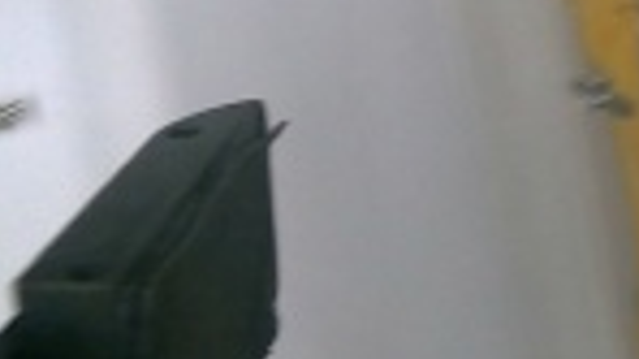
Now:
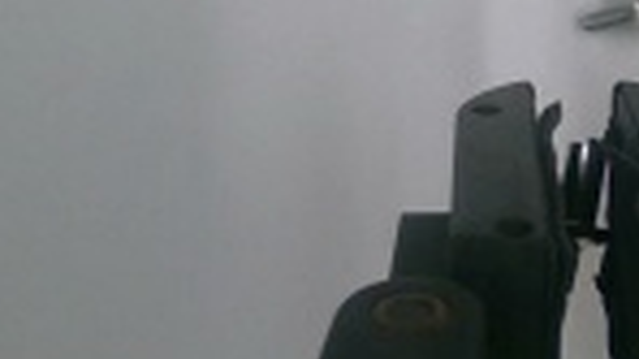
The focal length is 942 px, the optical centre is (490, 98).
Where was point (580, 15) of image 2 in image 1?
out of view
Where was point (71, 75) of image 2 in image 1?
out of view
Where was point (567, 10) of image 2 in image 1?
out of view
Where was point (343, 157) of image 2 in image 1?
out of view
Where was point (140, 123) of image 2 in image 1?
out of view
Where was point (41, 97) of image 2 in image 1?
out of view
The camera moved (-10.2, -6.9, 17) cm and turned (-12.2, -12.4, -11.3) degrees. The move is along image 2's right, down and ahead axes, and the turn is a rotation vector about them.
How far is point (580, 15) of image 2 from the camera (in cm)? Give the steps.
In image 1: out of view, so can't triangulate
Estimated depth ≈ 14.4 cm
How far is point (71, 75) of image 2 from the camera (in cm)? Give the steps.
In image 1: out of view, so can't triangulate
Estimated depth ≈ 14.6 cm
